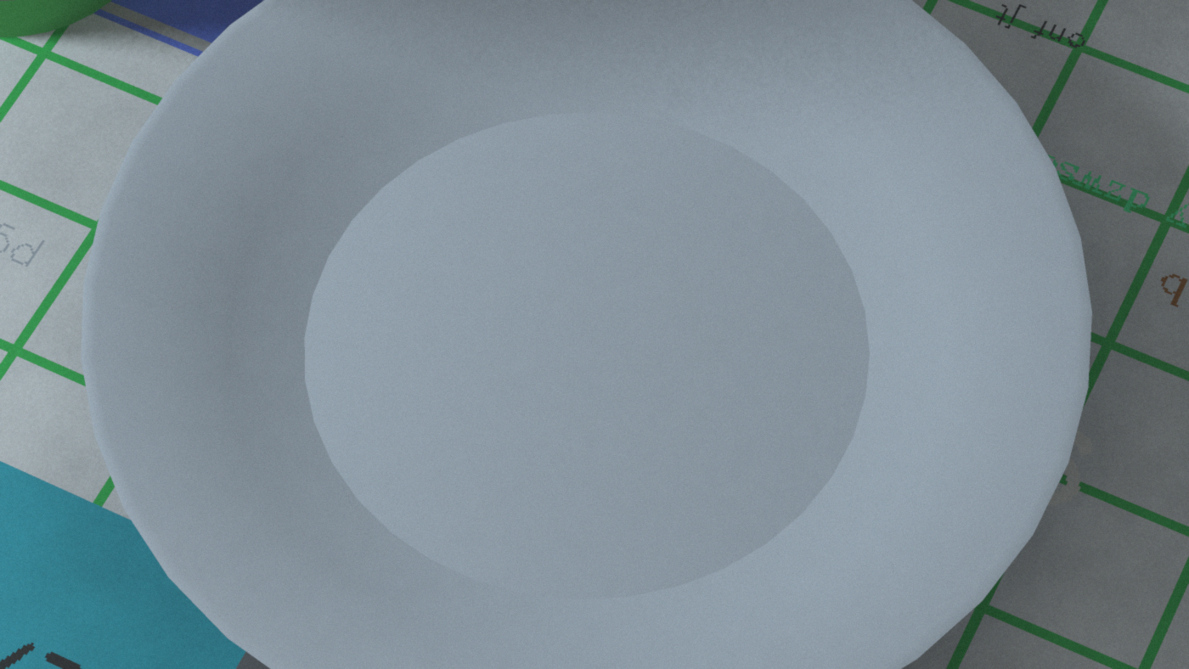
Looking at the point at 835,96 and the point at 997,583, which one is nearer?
the point at 997,583

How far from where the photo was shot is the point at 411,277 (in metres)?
0.775

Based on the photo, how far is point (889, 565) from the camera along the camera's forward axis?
2.375ft

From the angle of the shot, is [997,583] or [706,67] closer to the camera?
[997,583]

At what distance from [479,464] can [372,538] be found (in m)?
0.031

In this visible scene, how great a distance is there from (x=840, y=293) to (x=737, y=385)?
3.5 centimetres

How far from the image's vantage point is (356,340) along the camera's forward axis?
766mm

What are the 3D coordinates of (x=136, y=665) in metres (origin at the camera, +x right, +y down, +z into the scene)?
(-0.101, 0.073, 0.728)

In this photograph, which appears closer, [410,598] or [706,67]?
[410,598]

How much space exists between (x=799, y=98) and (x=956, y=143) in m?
0.041

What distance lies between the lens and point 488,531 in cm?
74.0

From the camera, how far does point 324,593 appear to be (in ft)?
2.369

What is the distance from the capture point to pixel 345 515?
2.429 feet

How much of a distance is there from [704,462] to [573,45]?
116mm

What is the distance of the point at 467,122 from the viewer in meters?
0.796

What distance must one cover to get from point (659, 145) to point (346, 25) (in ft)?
0.263

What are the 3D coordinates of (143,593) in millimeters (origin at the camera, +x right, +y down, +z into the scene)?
(-100, 57, 737)

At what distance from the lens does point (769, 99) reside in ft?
2.606

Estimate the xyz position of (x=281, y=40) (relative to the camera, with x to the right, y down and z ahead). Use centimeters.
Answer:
(-7.4, -7.0, 78.8)

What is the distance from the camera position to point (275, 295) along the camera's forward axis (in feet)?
2.523

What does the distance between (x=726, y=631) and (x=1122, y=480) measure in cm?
10.1
